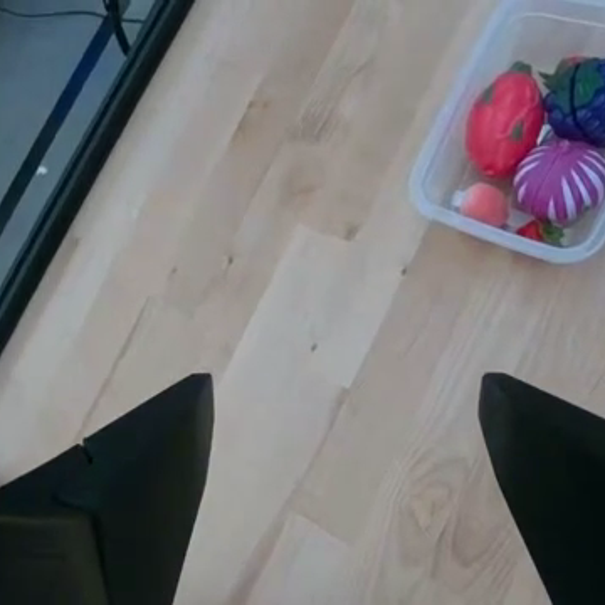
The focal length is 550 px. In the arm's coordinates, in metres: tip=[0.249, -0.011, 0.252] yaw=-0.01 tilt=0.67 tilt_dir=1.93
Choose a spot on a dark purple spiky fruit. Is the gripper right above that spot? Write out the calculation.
Dark purple spiky fruit: at (590, 99)
Spot straight below the gripper: (429, 439)
Error right in the picture ~ 0.108 m
Error up in the picture ~ 0.192 m
Picture right, in the arm's axes = (cos(yaw), sin(yaw)) = (cos(-0.01), sin(-0.01)) = (1.000, -0.010)
Picture up, in the arm's axes = (-sin(yaw), cos(yaw)) = (0.010, 1.000)
Move = error right * picture right + error up * picture up = 0.108 * (1.000, -0.010) + 0.192 * (0.010, 1.000) = (0.110, 0.191) m
Target = tip + move = (0.249, -0.011) + (0.110, 0.191) = (0.359, 0.180) m
Length of the move = sqrt(0.110**2 + 0.191**2) = 0.220 m
Lined up (within 0.02 m)? 0.220 >= 0.02, so no
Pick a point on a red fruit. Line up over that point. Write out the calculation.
Red fruit: at (505, 123)
Spot straight below the gripper: (429, 439)
Error right in the picture ~ 0.061 m
Error up in the picture ~ 0.192 m
Picture right, in the arm's axes = (cos(yaw), sin(yaw)) = (cos(-0.01), sin(-0.01)) = (1.000, -0.010)
Picture up, in the arm's axes = (-sin(yaw), cos(yaw)) = (0.010, 1.000)
Move = error right * picture right + error up * picture up = 0.061 * (1.000, -0.010) + 0.192 * (0.010, 1.000) = (0.063, 0.191) m
Target = tip + move = (0.249, -0.011) + (0.063, 0.191) = (0.312, 0.180) m
Length of the move = sqrt(0.063**2 + 0.191**2) = 0.201 m
Already lined up (within 0.02 m)? 0.201 >= 0.02, so no
